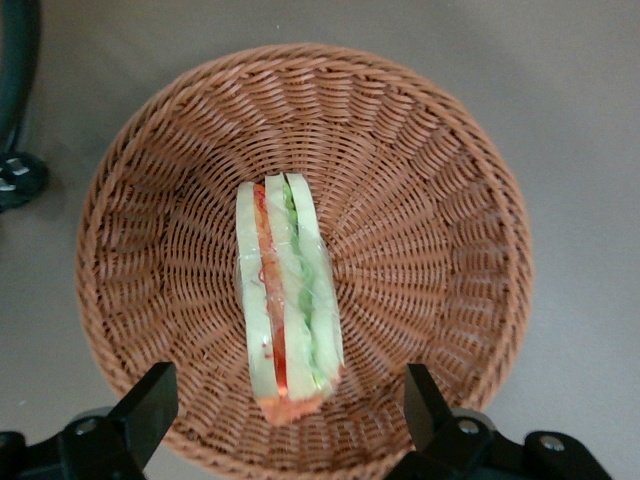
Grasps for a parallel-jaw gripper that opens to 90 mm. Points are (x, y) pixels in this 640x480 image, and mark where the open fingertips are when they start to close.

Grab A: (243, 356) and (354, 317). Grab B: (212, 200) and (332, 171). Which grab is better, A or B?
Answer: A

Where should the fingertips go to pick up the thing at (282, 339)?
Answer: [[223, 351], [372, 312]]

